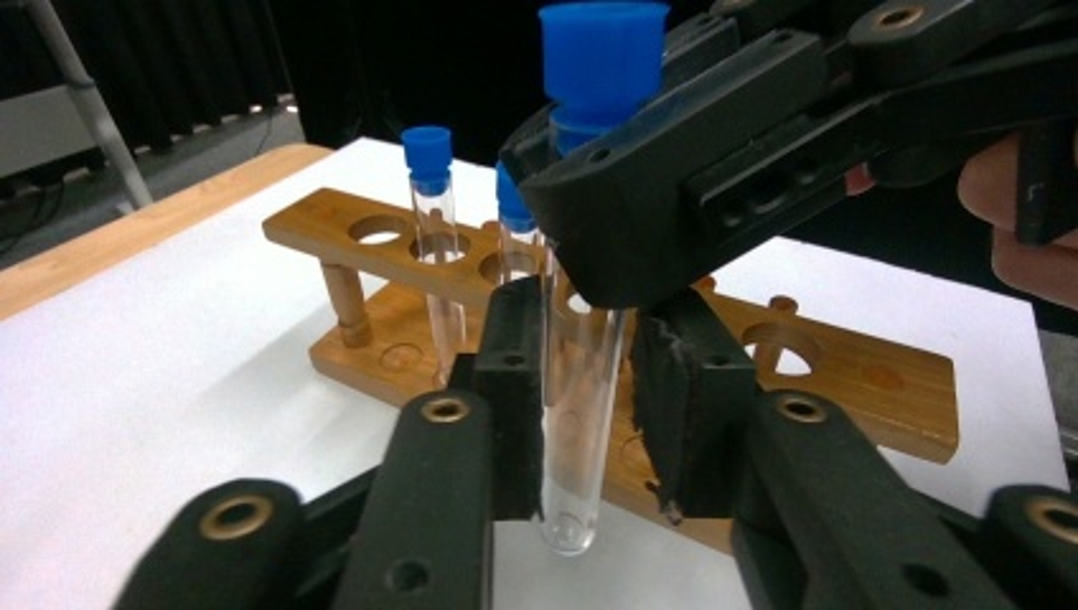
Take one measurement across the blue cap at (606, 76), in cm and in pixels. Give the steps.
True span: about 1.4 cm
Edges: (545, 80), (660, 74)
Apparent span = sqrt((660 - 545)^2 + (80 - 74)^2) = 115 px
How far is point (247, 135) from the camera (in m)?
2.08
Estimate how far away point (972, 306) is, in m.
0.31
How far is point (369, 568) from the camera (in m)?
0.05
